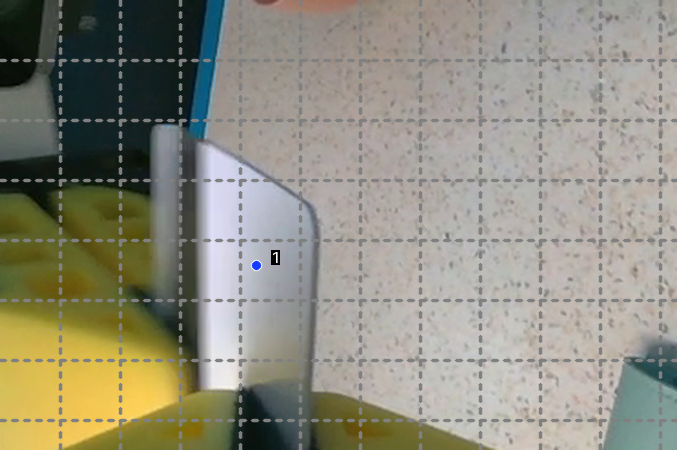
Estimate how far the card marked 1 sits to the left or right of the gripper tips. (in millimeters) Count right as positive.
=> -2
